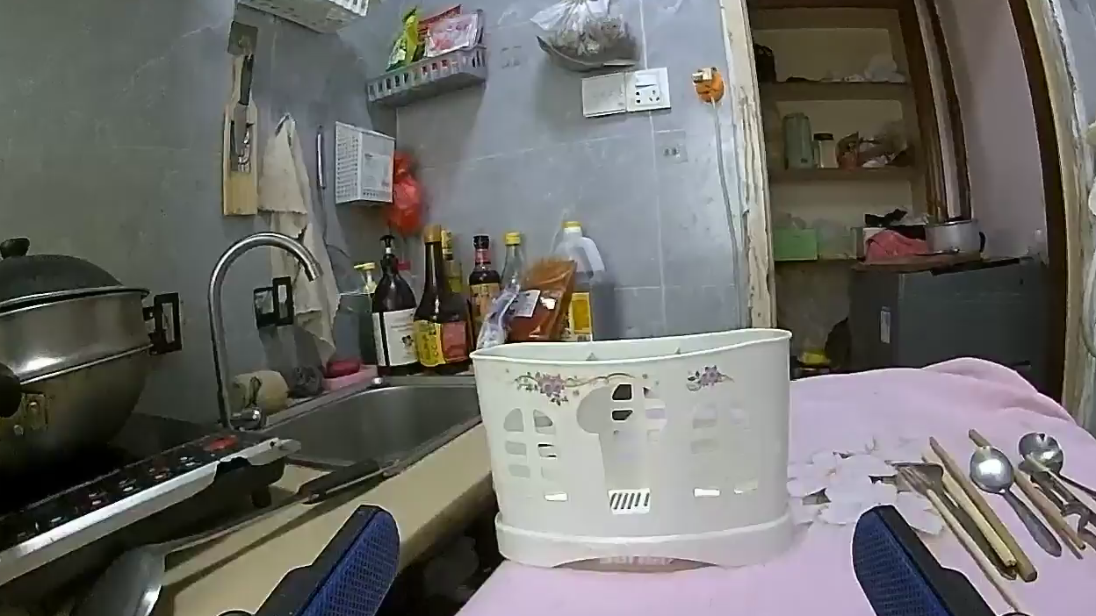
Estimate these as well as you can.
### Suppose someone pokes the sink near column 381, row 419 so it slides right in the picture; does it go away from the centre or toward the centre of the frame?
Toward the centre

### Moving sideways, through which edge could the tap leave the frame only after the longer trip: right or left?
Right

